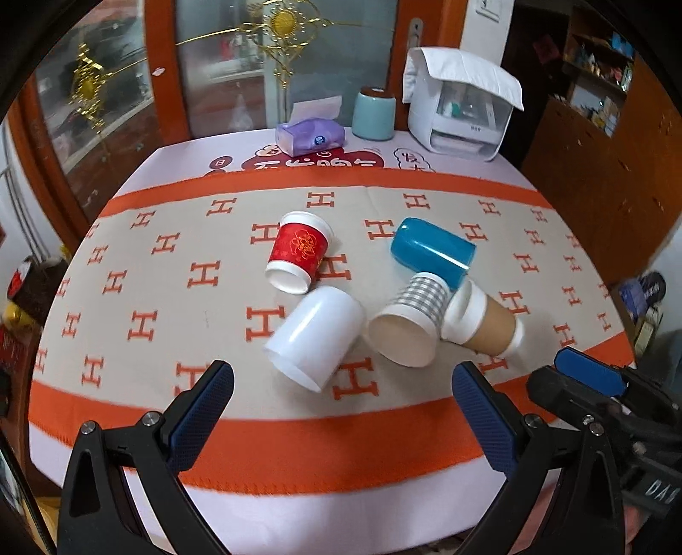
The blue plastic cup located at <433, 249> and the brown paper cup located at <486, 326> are 11.4cm apart.
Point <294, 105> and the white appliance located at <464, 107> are 41.7cm apart.
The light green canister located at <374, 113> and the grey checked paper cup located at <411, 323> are 55.0cm apart.
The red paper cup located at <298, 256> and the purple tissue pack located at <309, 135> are 36.6cm apart.
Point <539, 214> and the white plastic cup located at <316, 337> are 61.5cm apart.
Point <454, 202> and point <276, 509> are 54.4cm apart.
